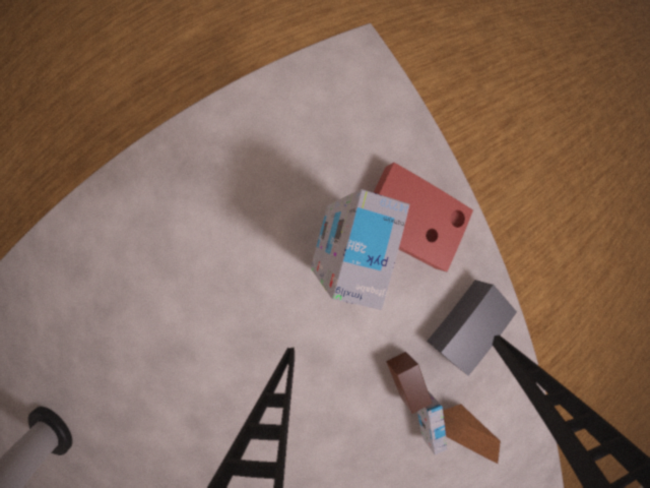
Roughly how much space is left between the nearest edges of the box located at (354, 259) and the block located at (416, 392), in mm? Roughly 134 mm
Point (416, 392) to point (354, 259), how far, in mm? Roughly 251 mm
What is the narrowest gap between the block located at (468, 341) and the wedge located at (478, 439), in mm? Roughly 77 mm
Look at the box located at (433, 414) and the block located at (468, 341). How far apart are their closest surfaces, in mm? Roughly 52 mm
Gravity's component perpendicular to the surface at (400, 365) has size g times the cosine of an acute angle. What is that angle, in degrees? Roughly 90°
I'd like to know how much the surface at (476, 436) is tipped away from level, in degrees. Roughly 71°
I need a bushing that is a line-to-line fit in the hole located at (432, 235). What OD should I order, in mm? Roughly 17 mm
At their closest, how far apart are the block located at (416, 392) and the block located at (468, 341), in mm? Roughly 33 mm
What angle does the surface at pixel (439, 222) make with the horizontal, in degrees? Roughly 0°
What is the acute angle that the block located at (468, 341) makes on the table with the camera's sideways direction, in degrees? Roughly 49°
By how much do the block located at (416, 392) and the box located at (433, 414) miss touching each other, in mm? Roughly 5 mm
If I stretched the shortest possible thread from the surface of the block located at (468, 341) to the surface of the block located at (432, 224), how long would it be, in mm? Roughly 60 mm
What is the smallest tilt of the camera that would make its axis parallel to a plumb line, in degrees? Roughly 8°
